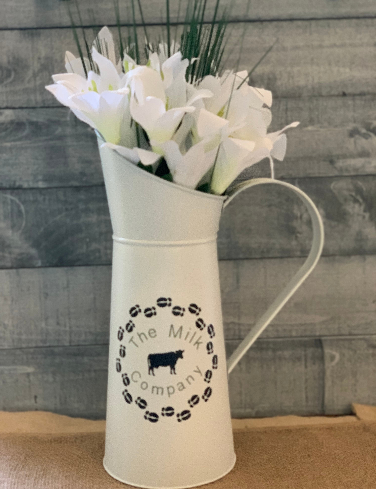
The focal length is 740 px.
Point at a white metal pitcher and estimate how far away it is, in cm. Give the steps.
Position in the image: (173, 330)
Edges: (168, 486), (173, 183)
Apparent size = sqrt((173 - 168)^2 + (486 - 183)^2) = 303 px
True size: about 29.1 cm
Depth = focal length * true size / apparent size = 740 * 29.1 / 303 = 71.1 cm
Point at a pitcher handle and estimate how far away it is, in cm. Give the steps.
Position in the image: (296, 276)
Edges: (228, 373), (298, 188)
Apparent size = sqrt((298 - 228)^2 + (373 - 188)^2) = 198 px
True size: about 20.3 cm
Depth = focal length * true size / apparent size = 740 * 20.3 / 198 = 75.9 cm
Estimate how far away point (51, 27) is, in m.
0.857
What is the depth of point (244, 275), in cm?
89.7
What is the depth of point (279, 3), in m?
0.864
